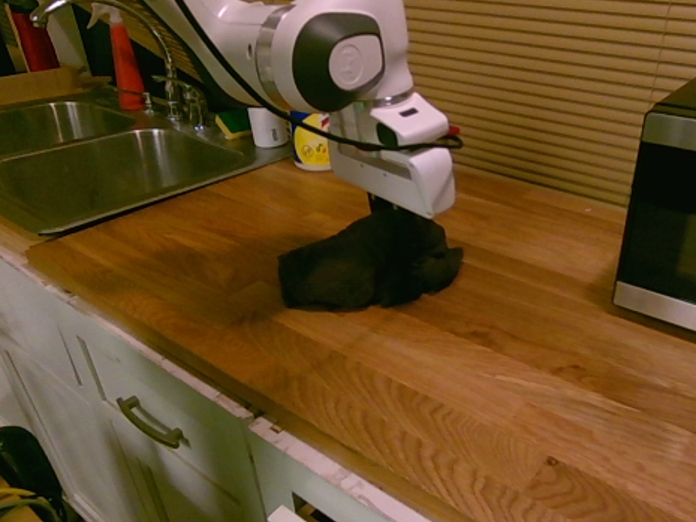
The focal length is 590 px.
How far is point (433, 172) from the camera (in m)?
0.618
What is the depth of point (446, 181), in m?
0.633
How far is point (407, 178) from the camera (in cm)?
64.0
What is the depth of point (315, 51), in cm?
50.6
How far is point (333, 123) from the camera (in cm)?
71.3
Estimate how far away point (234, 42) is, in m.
0.542
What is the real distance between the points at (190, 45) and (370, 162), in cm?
21.9
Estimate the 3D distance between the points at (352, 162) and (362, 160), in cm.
2.5
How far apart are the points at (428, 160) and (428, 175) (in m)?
0.015
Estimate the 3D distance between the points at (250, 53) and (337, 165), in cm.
22.6
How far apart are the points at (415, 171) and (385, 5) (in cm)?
16.1
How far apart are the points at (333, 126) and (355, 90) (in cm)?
17.8
